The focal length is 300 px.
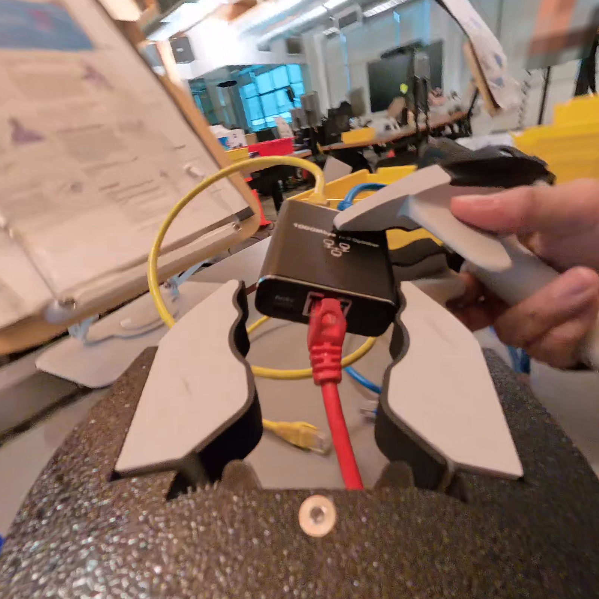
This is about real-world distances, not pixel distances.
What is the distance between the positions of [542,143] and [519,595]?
743mm

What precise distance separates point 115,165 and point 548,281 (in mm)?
385

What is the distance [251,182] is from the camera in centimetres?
204.7

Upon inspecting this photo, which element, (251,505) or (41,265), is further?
(41,265)

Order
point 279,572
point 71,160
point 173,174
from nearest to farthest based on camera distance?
point 279,572 < point 71,160 < point 173,174

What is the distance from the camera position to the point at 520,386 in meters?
0.072

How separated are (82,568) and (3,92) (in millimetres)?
400

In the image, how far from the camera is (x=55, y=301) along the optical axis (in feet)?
0.837

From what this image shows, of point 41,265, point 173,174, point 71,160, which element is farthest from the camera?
point 173,174

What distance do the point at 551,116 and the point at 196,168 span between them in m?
5.286

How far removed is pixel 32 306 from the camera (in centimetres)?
24.9

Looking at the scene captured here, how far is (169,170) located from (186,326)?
33.1 cm

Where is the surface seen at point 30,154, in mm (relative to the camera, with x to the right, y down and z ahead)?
(-234, -126, 289)

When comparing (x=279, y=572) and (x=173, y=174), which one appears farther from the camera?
(x=173, y=174)

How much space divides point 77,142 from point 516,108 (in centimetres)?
125.8

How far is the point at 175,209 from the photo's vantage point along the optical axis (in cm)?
24.7

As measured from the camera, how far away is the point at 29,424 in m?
0.307

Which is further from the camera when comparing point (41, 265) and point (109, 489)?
point (41, 265)

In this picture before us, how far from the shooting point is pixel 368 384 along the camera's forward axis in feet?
0.777

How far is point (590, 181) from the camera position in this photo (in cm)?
12.3

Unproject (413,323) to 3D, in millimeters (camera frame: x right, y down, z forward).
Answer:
(38, 8, 96)

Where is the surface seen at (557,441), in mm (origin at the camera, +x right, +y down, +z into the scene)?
(55, 30, 59)

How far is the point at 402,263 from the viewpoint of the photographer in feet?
0.551
